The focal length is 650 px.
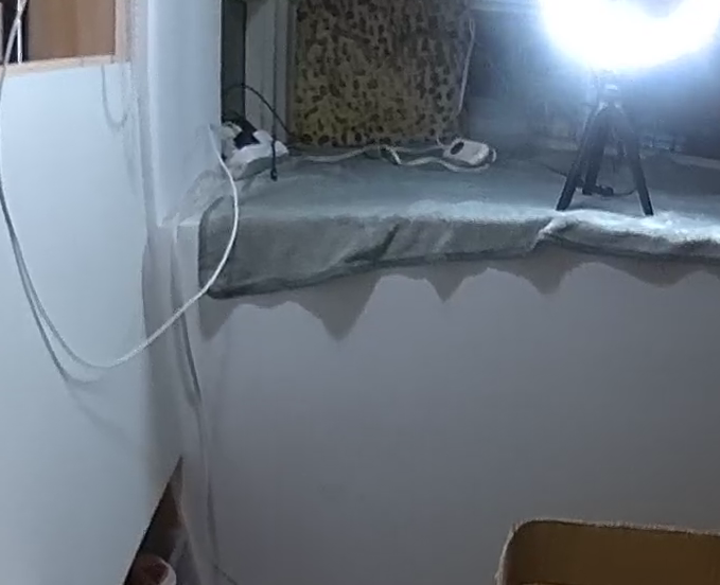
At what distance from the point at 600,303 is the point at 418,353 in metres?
0.23

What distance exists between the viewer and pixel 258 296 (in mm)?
792

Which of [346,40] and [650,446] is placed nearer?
[650,446]

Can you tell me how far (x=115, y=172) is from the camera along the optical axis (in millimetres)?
666

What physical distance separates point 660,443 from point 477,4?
100.1 cm

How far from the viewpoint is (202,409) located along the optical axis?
84.8 centimetres

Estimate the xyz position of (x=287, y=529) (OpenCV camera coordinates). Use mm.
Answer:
(-112, 338, 903)

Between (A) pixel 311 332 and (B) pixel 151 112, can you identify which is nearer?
(B) pixel 151 112

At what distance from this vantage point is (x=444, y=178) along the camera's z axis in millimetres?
959

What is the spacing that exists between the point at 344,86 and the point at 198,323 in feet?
2.42

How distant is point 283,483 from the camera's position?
877mm

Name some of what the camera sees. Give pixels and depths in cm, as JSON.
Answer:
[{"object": "shallow cardboard box", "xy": [680, 580], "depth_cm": 41.2}]

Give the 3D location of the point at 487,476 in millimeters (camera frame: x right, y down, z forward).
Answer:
(172, 249, 850)

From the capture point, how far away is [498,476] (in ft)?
2.78

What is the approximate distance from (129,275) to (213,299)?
0.12 m

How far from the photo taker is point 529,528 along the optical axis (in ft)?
1.42

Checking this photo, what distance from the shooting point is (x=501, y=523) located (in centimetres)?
87.4

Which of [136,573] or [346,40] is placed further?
[346,40]
